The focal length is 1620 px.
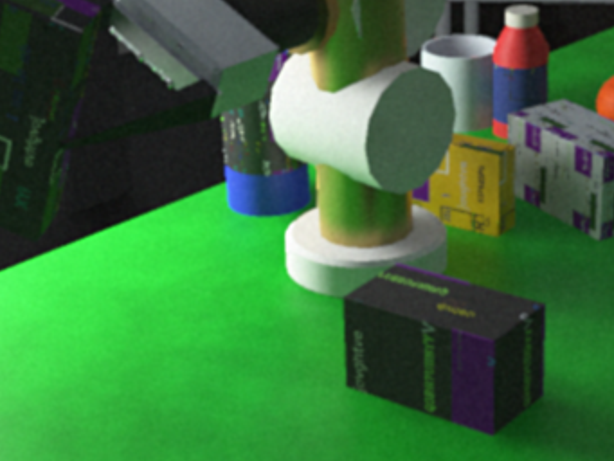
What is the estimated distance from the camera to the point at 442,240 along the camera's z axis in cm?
132.3

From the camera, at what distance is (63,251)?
141.5 centimetres

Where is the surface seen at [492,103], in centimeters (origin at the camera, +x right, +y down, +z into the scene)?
(18.5, -12.7, 163.7)

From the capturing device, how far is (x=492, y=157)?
1.373 meters

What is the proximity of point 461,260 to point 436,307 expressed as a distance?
0.245m

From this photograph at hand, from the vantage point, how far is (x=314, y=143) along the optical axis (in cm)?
128.2

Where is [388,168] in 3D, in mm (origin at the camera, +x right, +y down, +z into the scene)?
(62, -48, 1259)

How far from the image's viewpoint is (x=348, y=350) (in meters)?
1.158

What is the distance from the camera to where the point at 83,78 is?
1050mm

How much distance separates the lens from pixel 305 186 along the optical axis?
1.474m

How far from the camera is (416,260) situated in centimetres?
129.6

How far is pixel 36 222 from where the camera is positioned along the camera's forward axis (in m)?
1.096

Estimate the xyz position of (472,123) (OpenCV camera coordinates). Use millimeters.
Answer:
(165, -107, 1633)
